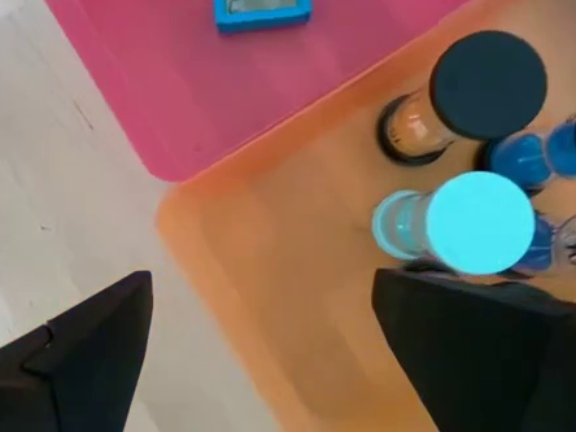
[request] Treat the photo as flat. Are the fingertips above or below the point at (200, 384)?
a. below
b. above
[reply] b. above
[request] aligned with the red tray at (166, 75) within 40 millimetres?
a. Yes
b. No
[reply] b. No
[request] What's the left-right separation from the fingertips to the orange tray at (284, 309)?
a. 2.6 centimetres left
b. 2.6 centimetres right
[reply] b. 2.6 centimetres right
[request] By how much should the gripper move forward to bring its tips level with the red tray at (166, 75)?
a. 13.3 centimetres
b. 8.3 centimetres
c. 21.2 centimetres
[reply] c. 21.2 centimetres
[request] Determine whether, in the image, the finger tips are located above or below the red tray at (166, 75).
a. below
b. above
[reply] a. below
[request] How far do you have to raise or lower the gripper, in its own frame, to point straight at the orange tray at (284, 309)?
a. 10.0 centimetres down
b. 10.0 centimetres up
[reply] a. 10.0 centimetres down
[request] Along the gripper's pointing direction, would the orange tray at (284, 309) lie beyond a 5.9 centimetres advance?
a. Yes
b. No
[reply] a. Yes
